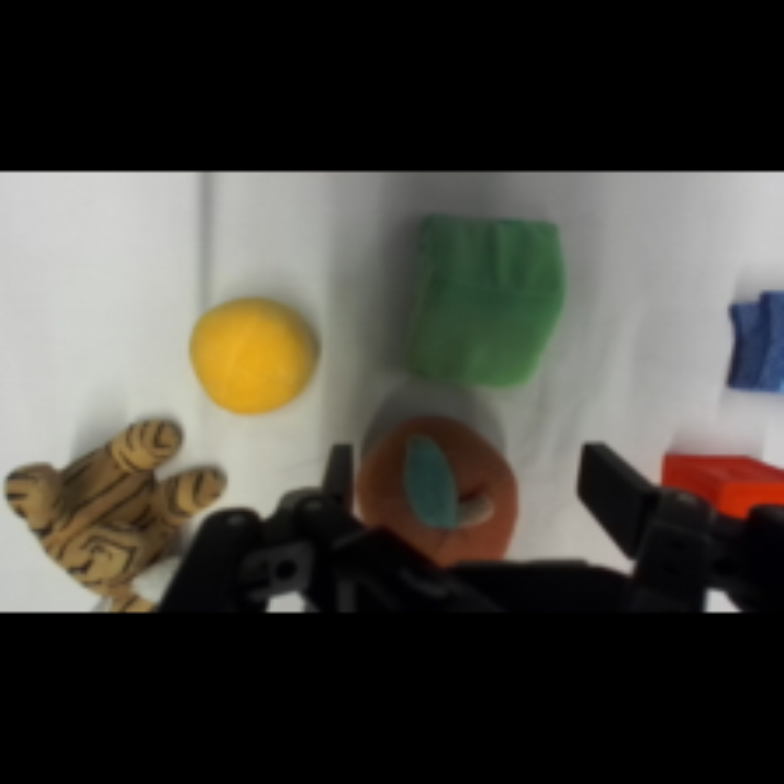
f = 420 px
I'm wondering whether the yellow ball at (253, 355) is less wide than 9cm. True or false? true
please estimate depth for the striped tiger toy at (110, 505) Looks like 25.0cm.
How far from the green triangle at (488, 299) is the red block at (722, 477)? About 16.8cm, straight-line.
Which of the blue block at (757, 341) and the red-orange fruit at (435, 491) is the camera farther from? That would be the blue block.
